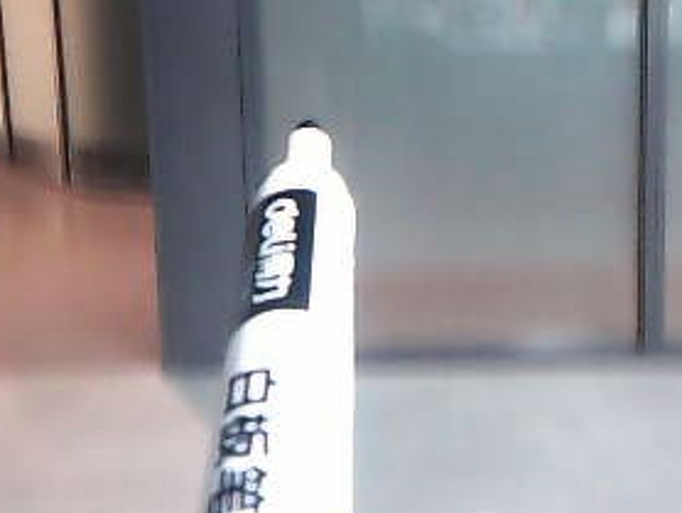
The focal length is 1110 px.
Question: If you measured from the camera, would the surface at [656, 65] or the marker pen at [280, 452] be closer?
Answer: marker pen at [280, 452]

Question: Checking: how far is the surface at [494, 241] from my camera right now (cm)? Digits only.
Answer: 289.2

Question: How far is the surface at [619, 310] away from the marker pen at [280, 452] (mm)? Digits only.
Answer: 2941

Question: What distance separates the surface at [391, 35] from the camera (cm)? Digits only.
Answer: 276.4

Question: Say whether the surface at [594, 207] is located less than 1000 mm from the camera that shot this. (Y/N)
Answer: N.

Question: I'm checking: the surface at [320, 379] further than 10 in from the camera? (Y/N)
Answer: N.

